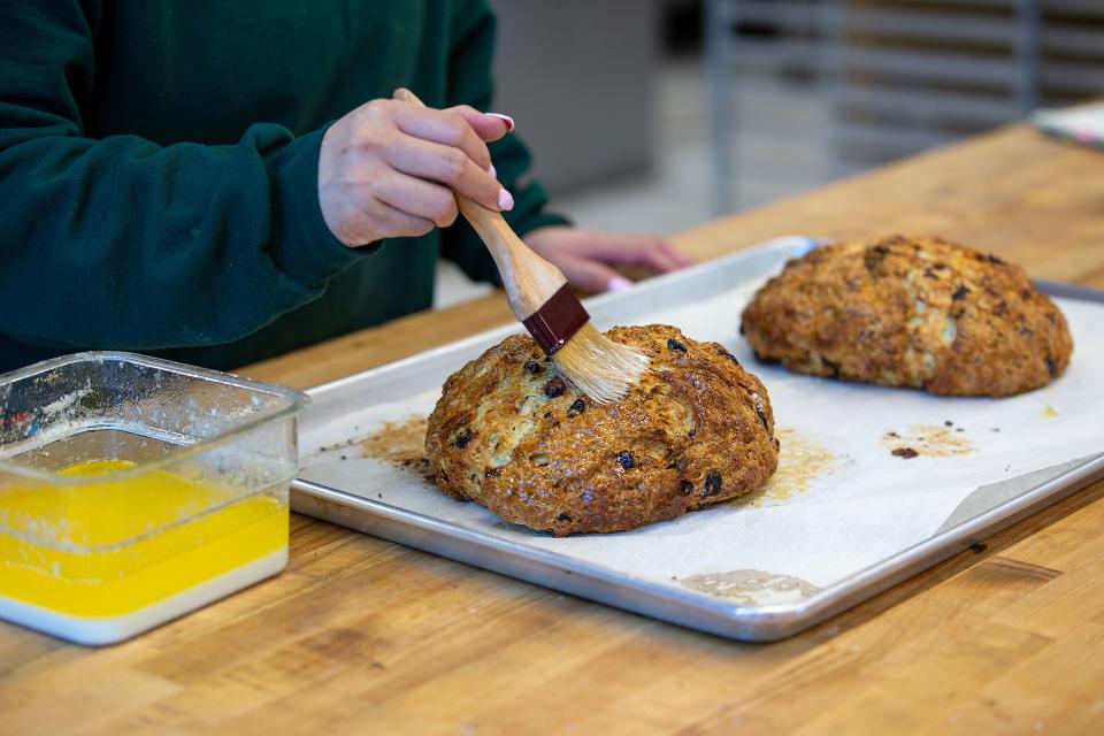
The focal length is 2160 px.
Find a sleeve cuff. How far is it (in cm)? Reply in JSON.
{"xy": [305, 216], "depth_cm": 119.7}
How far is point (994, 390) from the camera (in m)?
1.40
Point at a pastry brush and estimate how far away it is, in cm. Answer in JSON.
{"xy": [552, 307], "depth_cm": 119.8}
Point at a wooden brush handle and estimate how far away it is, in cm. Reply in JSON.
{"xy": [507, 248], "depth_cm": 119.7}
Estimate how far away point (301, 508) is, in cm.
122.4
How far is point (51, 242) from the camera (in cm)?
124.7
